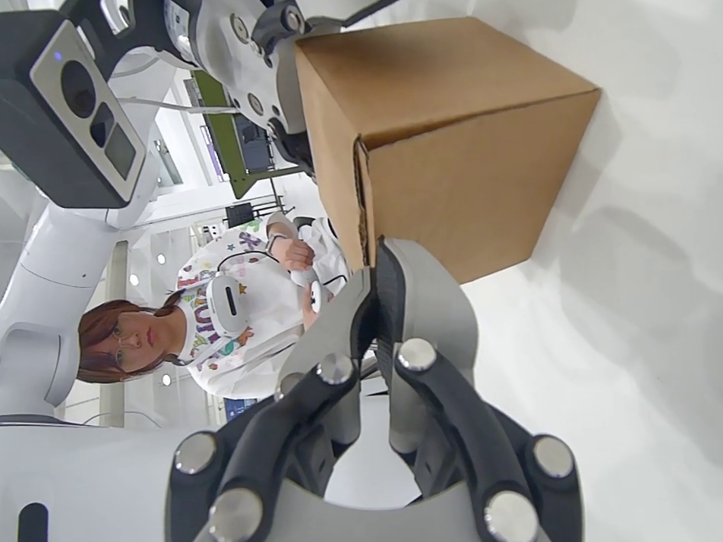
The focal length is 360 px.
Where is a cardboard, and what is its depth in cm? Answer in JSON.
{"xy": [447, 133], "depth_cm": 9.9}
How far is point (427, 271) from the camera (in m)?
0.104
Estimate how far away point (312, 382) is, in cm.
8.1
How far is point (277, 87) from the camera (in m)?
0.158
